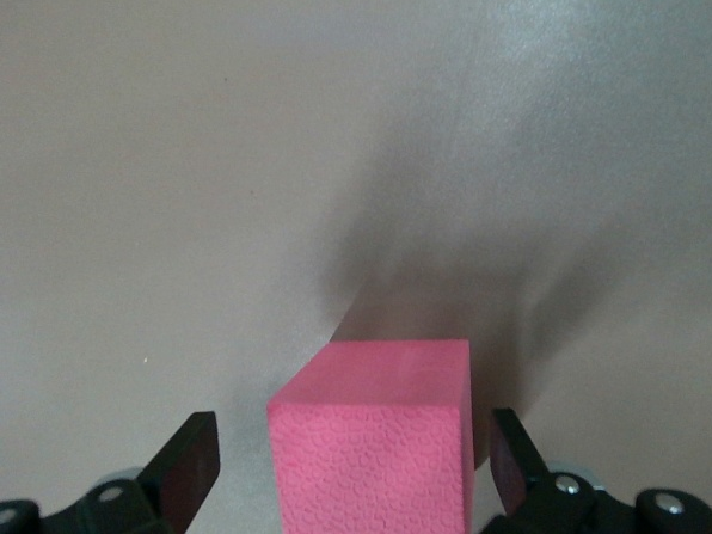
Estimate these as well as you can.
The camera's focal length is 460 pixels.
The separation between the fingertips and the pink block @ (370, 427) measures 0.025 m.
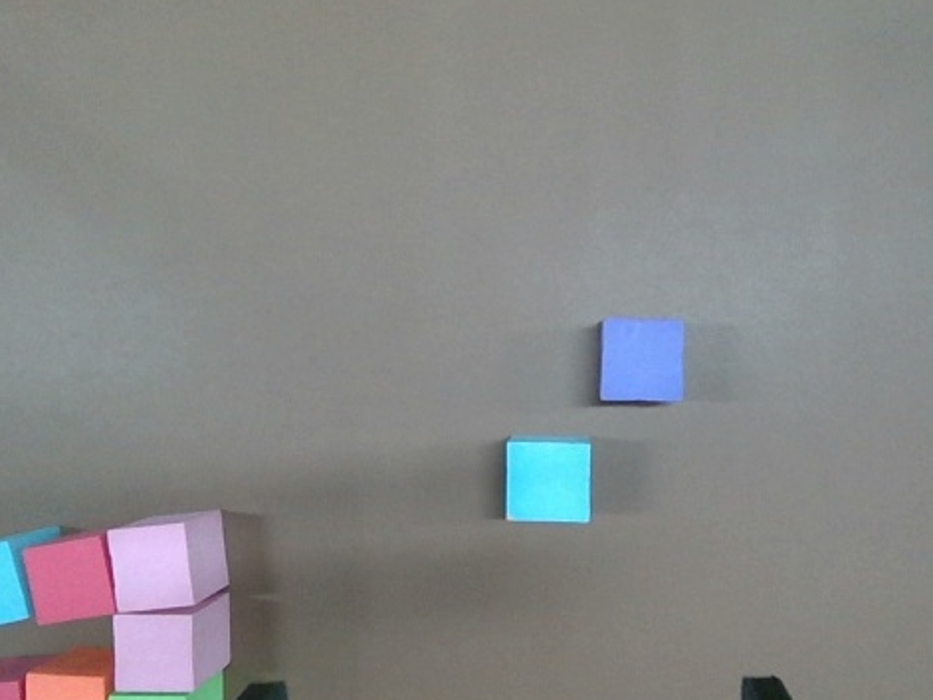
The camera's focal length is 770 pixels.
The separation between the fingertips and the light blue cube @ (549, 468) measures 0.396 m.
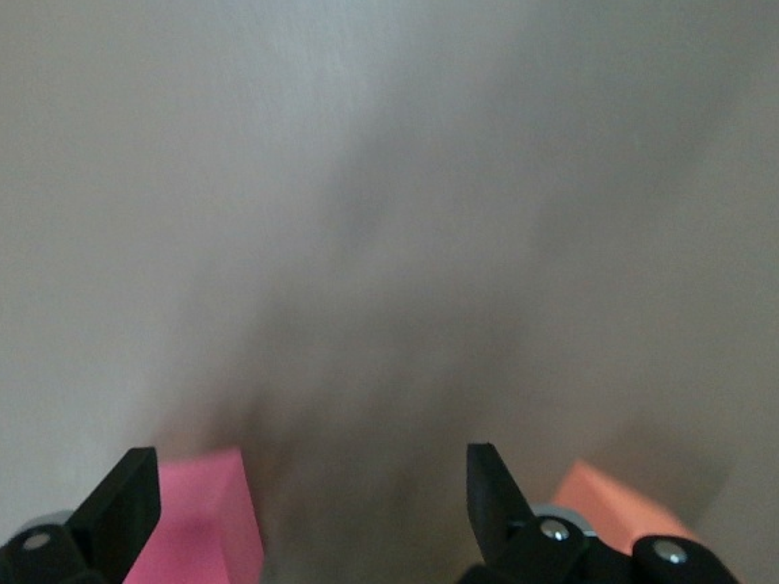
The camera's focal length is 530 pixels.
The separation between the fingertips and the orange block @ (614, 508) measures 0.150 m.
